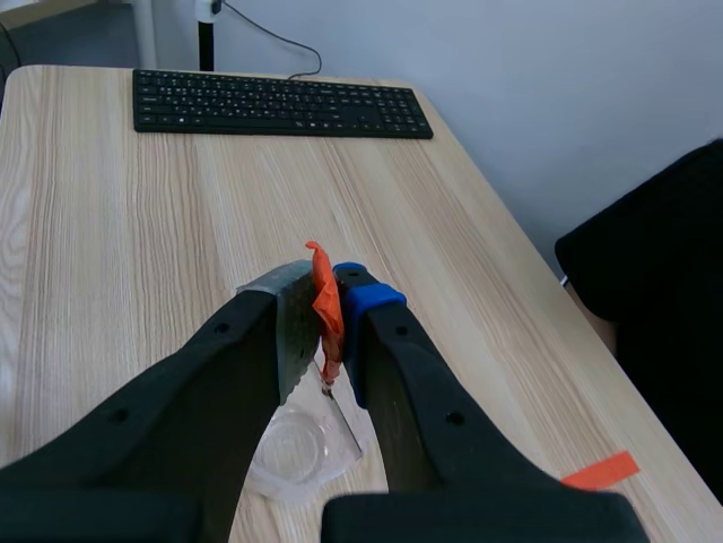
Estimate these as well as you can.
> I need to know if point (x=207, y=363) is closer than 0.06 meters to the camera.
no
> Distance of point (x=450, y=325) from the lens?
roughly 0.476 meters
> Tell me if point (x=163, y=126) is farther away than point (x=429, y=77).
no
> So how far away from us is point (x=235, y=440) in this picture?
roughly 0.088 meters
> How far does point (x=319, y=184) lie from the point of view of this shot?
roughly 0.564 meters
